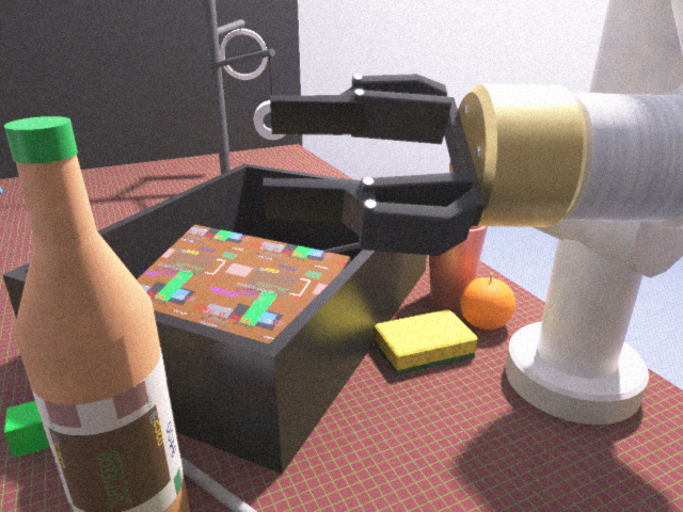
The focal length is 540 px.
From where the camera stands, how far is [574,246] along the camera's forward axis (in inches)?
18.32

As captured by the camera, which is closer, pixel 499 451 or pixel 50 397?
pixel 50 397

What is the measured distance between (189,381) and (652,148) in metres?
0.372

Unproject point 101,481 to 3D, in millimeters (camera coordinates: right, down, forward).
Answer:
(-149, 140, 334)

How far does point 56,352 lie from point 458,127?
0.249 metres

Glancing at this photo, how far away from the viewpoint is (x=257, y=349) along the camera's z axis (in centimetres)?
40.3

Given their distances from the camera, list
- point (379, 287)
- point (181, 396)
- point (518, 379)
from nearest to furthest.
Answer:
point (181, 396)
point (518, 379)
point (379, 287)

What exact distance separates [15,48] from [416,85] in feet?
3.510

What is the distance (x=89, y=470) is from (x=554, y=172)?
1.037ft

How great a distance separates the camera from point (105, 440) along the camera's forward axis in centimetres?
32.1

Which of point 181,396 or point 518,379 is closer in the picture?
point 181,396

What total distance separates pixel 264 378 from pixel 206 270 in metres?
0.213

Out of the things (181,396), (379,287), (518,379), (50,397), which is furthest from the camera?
(379,287)

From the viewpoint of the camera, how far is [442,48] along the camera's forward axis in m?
2.756

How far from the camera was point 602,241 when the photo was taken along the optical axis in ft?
1.416

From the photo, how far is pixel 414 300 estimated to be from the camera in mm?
698

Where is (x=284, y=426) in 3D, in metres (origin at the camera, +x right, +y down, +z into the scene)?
(-0.046, 0.137, 0.433)

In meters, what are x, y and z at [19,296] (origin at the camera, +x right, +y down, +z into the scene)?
(-0.305, 0.038, 0.511)

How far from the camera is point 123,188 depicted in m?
1.093

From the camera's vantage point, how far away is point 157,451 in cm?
35.0

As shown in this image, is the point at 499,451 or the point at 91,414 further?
the point at 499,451

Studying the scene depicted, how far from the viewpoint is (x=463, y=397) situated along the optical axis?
20.94 inches

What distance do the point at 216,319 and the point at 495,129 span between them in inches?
14.08
